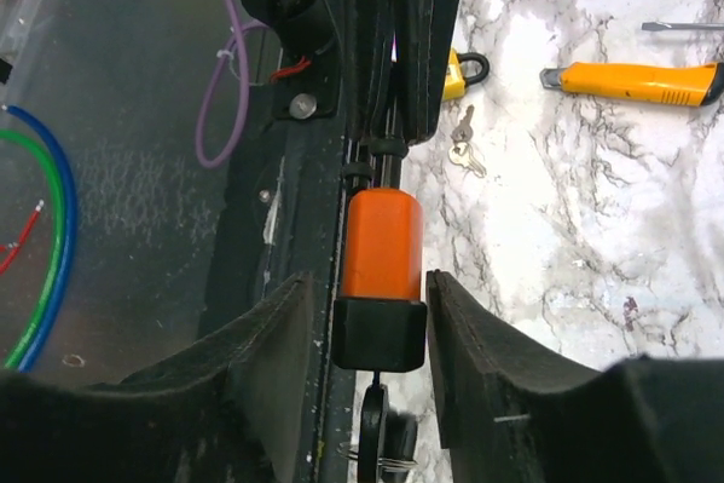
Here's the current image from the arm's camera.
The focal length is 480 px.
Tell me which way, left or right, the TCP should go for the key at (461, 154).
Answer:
right
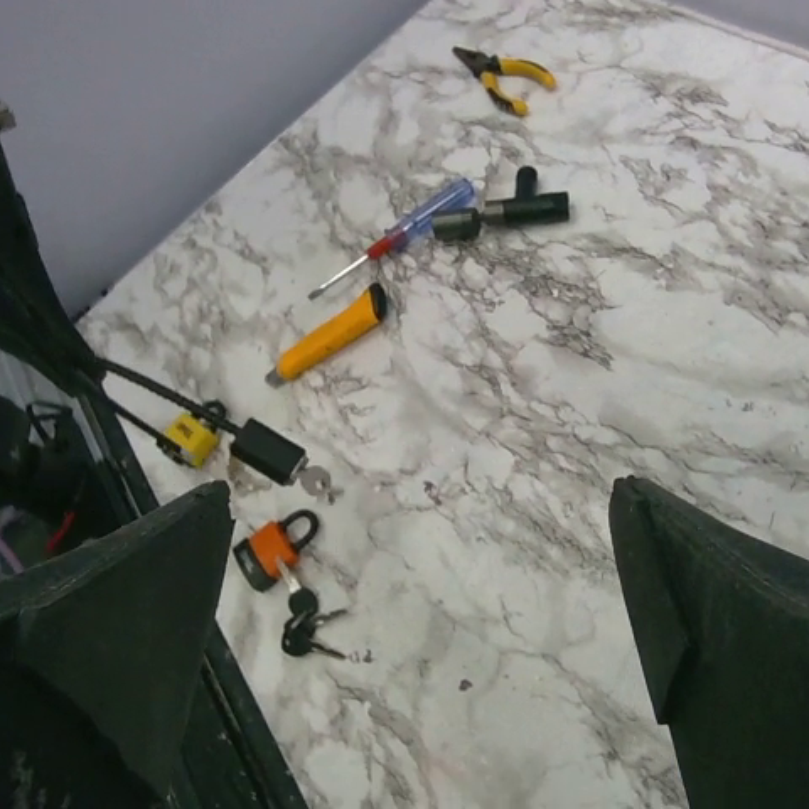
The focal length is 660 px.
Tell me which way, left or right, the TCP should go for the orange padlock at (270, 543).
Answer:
left
